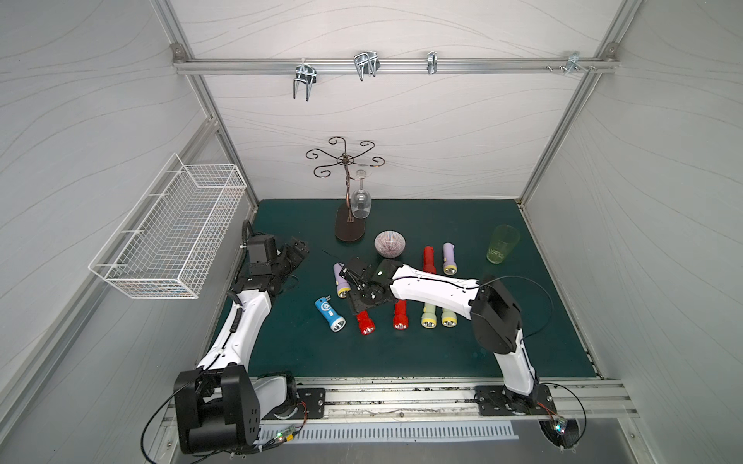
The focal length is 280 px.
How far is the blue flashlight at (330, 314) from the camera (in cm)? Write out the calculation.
Edge pixels: (320, 297), (340, 330)
True size ≈ 12.2 cm
Size in pixels = √((340 - 320)² + (330 - 297)²) = 39 px
Distance from the camera = focal length × true size / size in pixels = 280 × 12.2 / 39 = 87.6 cm
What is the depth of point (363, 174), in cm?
84.6
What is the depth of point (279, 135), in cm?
101.4
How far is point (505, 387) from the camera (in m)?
0.67
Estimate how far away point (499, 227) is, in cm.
96.6
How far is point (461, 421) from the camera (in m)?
0.73
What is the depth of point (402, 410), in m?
0.75
